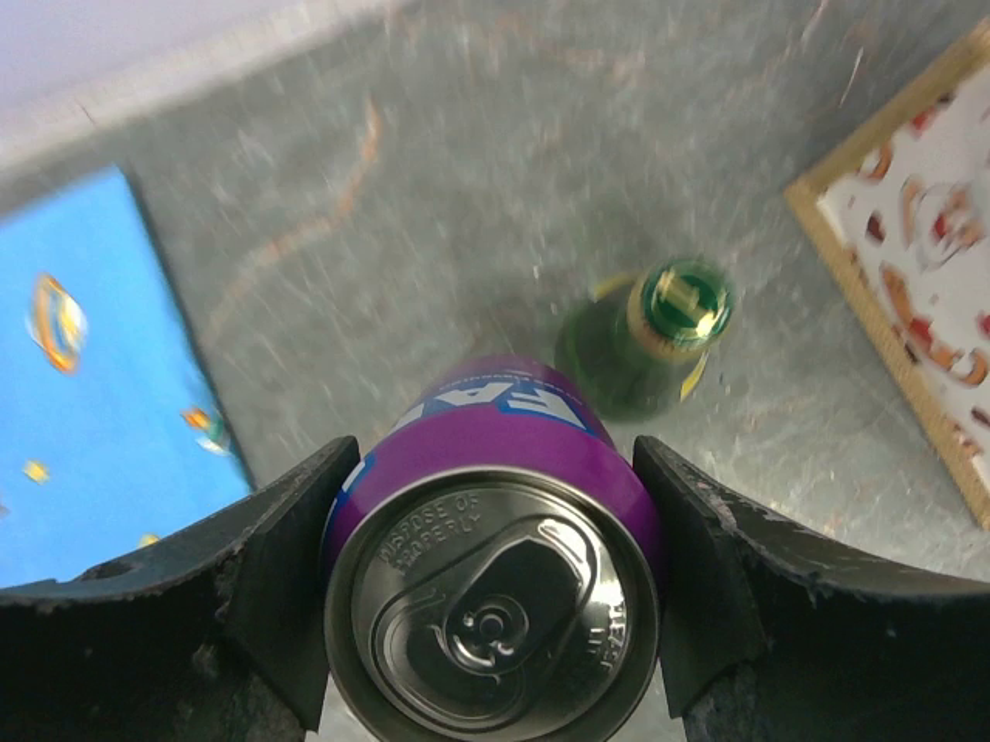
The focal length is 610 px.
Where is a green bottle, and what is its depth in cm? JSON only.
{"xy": [634, 347], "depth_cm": 18.5}
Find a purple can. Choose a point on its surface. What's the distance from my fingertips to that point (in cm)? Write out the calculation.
Where the fingertips would meet: pixel (494, 447), depth: about 14.9 cm
Purple can: pixel (492, 552), depth: about 9.1 cm
Forward = object depth - fingertip depth = 9.1 - 14.9 = -5.8 cm
Right of the fingertips: about 0.1 cm
Down from the fingertips: about 0.9 cm
Straight-line distance = sqrt(forward^2 + right^2 + down^2) = sqrt((-5.8)^2 + 0.1^2 + 0.9^2) = 5.9 cm
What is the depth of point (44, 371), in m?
0.356
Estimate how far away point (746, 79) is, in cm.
35.5
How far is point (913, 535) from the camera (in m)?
0.327
